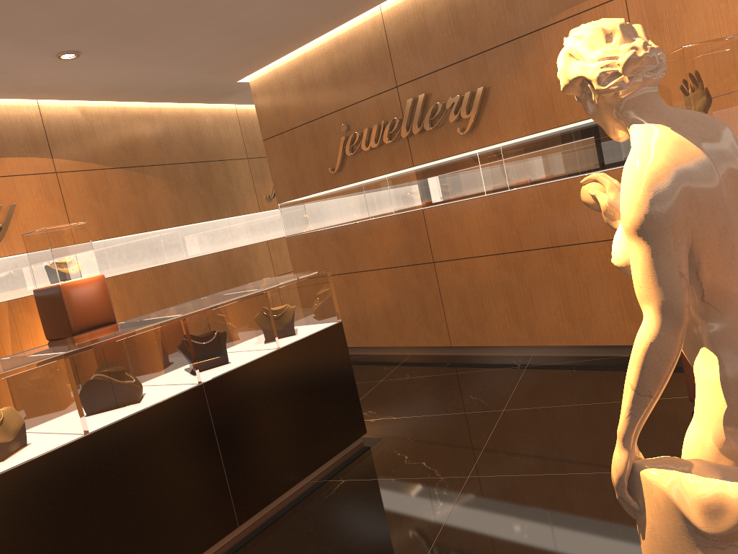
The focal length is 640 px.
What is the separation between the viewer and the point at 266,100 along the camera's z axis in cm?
723

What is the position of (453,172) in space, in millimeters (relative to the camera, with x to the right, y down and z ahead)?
(754, -933, 5687)

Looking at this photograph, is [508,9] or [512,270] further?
[512,270]

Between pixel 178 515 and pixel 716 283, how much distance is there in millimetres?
2690

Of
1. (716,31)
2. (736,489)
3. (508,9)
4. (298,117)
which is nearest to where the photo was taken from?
(736,489)

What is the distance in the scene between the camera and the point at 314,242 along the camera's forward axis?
720cm

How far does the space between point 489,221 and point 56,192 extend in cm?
432

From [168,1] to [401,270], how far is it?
3152 mm

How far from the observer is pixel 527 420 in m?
4.14

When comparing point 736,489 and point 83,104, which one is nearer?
point 736,489

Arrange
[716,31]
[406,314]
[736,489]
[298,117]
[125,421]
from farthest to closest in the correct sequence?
1. [298,117]
2. [406,314]
3. [716,31]
4. [125,421]
5. [736,489]

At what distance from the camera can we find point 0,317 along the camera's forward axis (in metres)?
5.88

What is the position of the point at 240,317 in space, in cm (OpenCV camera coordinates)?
(-72, 22, 359)

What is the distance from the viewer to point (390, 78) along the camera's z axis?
19.5 feet

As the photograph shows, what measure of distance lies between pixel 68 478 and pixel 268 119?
5.30m

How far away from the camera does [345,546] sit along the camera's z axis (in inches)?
120

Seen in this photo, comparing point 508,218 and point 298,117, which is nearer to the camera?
point 508,218

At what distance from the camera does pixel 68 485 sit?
2.68 meters

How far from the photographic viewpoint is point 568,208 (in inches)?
197

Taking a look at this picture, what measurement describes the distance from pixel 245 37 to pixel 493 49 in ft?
7.40

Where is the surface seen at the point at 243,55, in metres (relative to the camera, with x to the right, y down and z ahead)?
(-1.25, -2.20, 6.37)

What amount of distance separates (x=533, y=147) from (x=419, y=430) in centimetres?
241

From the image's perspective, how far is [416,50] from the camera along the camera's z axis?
18.6 ft
